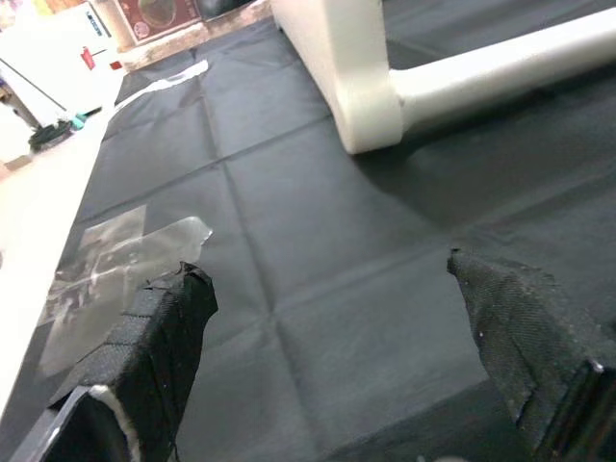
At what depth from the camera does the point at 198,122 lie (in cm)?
47.6

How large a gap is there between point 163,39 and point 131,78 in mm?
357

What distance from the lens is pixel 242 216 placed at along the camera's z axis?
1.010ft

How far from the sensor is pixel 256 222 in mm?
296

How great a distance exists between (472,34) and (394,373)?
42.3cm

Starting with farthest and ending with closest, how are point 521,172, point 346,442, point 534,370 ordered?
point 521,172, point 346,442, point 534,370

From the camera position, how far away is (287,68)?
0.527 metres

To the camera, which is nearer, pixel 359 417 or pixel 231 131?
pixel 359 417

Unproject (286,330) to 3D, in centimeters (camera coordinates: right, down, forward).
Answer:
(-1.4, 5.4, 21.6)

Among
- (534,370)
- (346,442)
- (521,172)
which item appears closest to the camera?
(534,370)

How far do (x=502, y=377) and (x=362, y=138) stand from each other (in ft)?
0.730

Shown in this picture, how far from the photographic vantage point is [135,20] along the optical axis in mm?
1012

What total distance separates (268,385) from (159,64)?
76.2cm

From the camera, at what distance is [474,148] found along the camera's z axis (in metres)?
0.285

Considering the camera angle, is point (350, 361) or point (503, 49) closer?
point (350, 361)

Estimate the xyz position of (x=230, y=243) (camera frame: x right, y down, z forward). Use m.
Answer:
(-0.060, 0.007, 0.288)

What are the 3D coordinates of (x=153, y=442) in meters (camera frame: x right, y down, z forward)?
(-0.028, 0.038, 0.069)

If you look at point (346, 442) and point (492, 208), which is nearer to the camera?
point (346, 442)

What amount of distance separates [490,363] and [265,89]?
47.4 cm

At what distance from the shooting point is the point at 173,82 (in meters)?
0.638

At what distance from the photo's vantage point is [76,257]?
1.106 feet

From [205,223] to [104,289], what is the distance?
9.0cm

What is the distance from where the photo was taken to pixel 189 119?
0.493 metres
